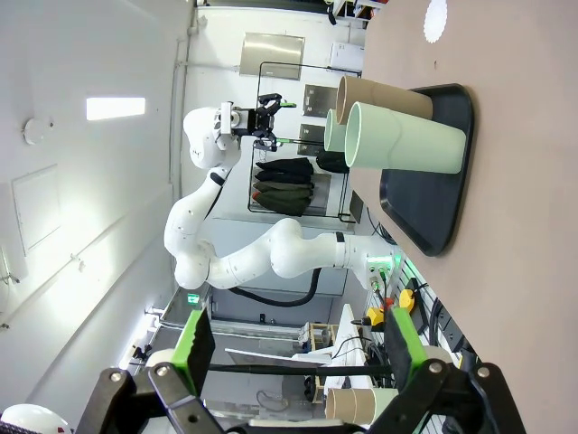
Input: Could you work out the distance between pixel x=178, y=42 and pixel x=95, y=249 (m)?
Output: I get 3.128 meters.
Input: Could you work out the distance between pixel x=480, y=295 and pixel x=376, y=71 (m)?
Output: I get 0.741 meters.
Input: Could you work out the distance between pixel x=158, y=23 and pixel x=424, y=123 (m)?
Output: I get 3.998 meters.
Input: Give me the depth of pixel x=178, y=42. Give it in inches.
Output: That's 154.8 inches.
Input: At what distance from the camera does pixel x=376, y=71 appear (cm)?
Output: Pixel x=376, y=71 sits about 86.1 centimeters away.
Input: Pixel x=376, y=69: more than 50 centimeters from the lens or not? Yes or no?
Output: yes
